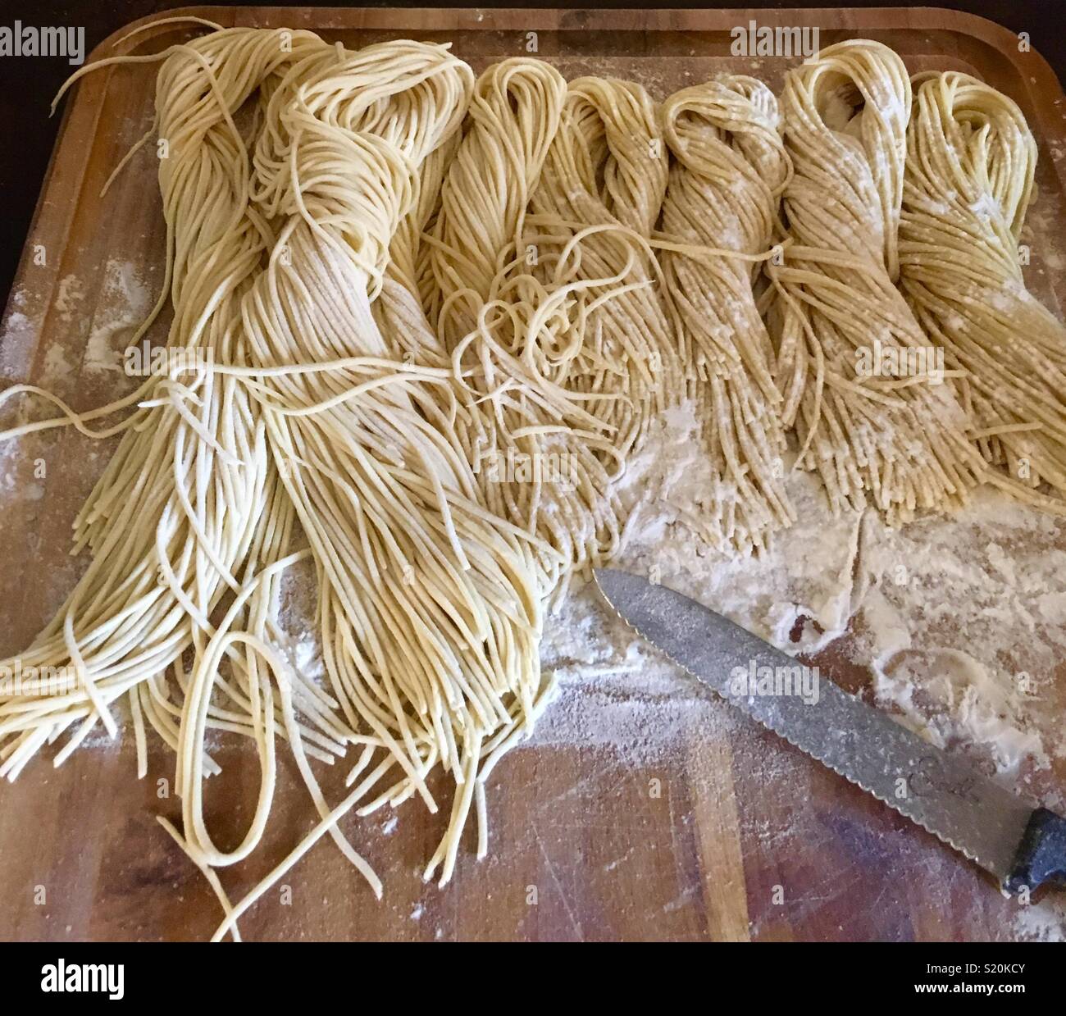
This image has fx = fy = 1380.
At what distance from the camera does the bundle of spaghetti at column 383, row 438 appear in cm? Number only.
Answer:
54.0
